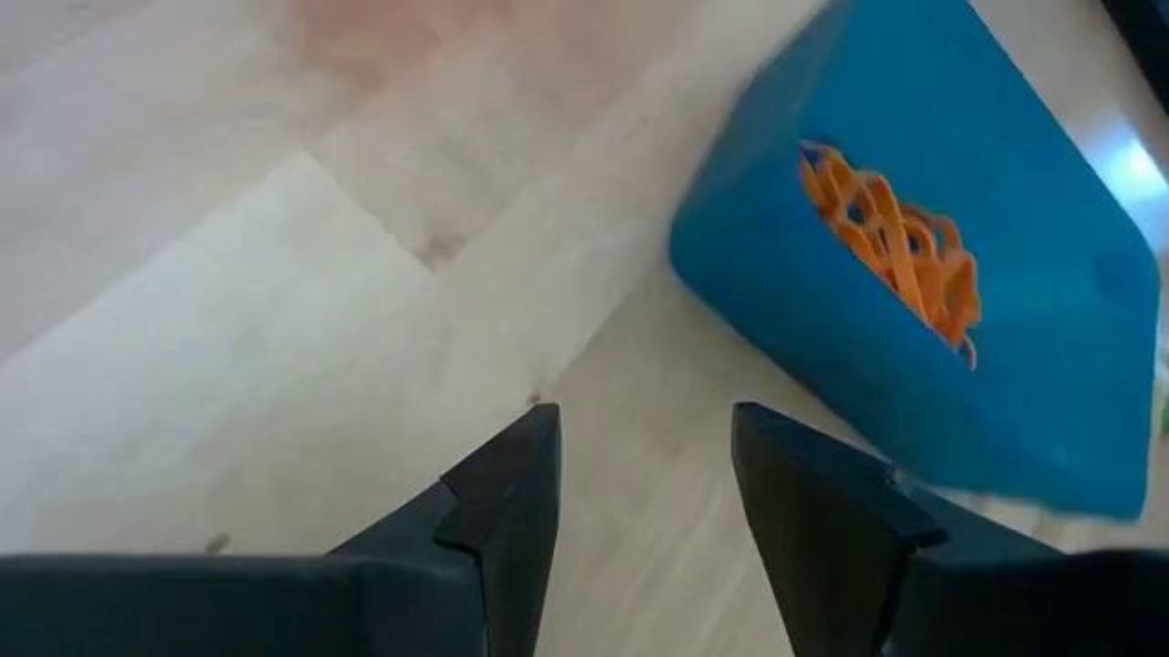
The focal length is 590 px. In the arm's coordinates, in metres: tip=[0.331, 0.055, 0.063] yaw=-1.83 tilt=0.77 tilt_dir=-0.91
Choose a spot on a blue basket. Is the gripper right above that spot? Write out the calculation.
Blue basket: at (1023, 274)
Where the gripper would land: (502, 453)
Offset right in the image ~ 0.240 m
Offset up in the image ~ 0.083 m
Image right, in the arm's axes = (cos(yaw), sin(yaw)) = (cos(-1.83), sin(-1.83)) = (-0.256, -0.967)
Image up, in the arm's axes = (-sin(yaw), cos(yaw)) = (0.967, -0.256)
Move = offset right * image right + offset up * image up = 0.240 * (-0.256, -0.967) + 0.083 * (0.967, -0.256) = (0.019, -0.253) m
Target = tip + move = (0.331, 0.055) + (0.019, -0.253) = (0.350, -0.198) m
Length of the move = sqrt(0.019**2 + (-0.253)**2) = 0.254 m
Lined up (within 0.02 m)? 0.254 >= 0.02, so no
